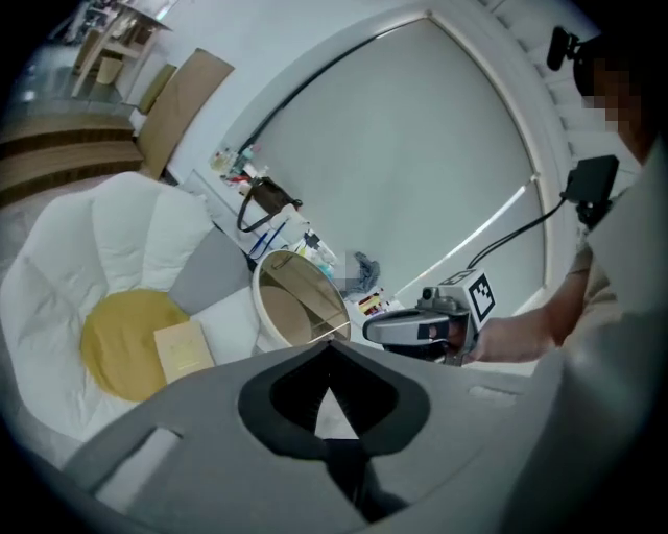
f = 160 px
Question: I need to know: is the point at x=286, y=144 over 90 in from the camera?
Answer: No

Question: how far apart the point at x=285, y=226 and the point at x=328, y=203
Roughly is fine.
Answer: 36 cm

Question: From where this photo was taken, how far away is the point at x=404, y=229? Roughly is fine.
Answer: 114 cm

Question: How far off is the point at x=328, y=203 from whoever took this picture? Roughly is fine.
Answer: 111 cm

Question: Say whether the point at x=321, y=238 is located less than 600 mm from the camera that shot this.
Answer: No

